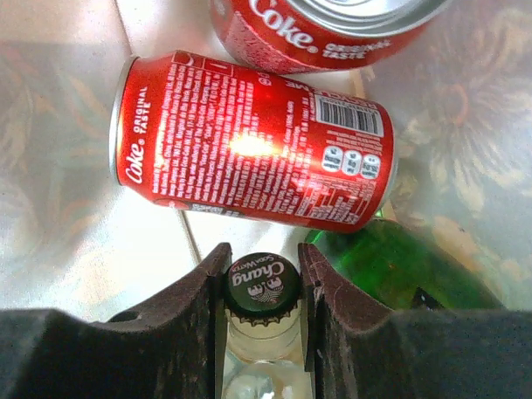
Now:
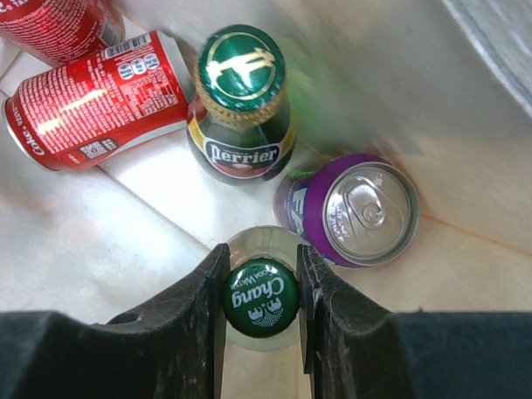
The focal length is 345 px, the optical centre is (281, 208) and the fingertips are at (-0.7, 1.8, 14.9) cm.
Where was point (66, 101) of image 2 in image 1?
[229, 146]
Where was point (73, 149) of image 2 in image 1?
[184, 201]
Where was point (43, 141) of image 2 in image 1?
[154, 175]
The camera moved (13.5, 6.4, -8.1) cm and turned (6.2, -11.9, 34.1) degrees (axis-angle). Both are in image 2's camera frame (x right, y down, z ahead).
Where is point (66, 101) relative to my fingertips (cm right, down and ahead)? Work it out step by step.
In image 1: (229, 146)
Lens distortion: small
With the camera's turn undone = (229, 146) rotated by (-6.2, 11.9, -34.1) degrees = (283, 201)
Shift in x = 283 - 66 = 217 px
Pixels from centre = 283 - 281 = 2 px
Depth = (focal length × move right - pixels from centre × move ahead) / shift = (345 × 13.5 - 2 × (-8.1)) / 217 = (4657.5 - (-16.2)) / 217 = 4673.7 / 217 = 21.5 cm
Right of the camera ≈ -13.6 cm
Down from the camera ≈ -6.8 cm
From the fingertips = (right, down, depth) - fingertips = (-13.6, -6.8, 21.5) - (-0.7, 1.8, 14.9) = (-12.9, -8.6, 6.6) cm
Would the fingertips close on that exact spot? no
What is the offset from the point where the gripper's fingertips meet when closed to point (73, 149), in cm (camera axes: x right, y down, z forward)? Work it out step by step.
In image 1: (184, 201)
Lens distortion: small
With the camera's turn undone = (184, 201) rotated by (-6.2, 11.9, -34.1) degrees = (277, 270)
Shift in x = 277 - 73 = 204 px
Pixels from centre = 277 - 281 = -4 px
Depth = (focal length × move right - pixels from centre × move ahead) / shift = (345 × 13.5 - (-4) × (-8.1)) / 204 = (4657.5 - 32.4) / 204 = 4625.1 / 204 = 22.7 cm
Right of the camera = (x - centre x) × depth / focal length = (73 - 281) × 22.7 / 345 = -13.7 cm
Down from the camera = (y - centre y) × depth / focal length = (149 - 208) × 22.7 / 345 = -3.9 cm
From the fingertips = (right, down, depth) - fingertips = (-13.7, -3.9, 22.7) - (-0.7, 1.8, 14.9) = (-13.0, -5.7, 7.8) cm
Would the fingertips close on that exact spot? no
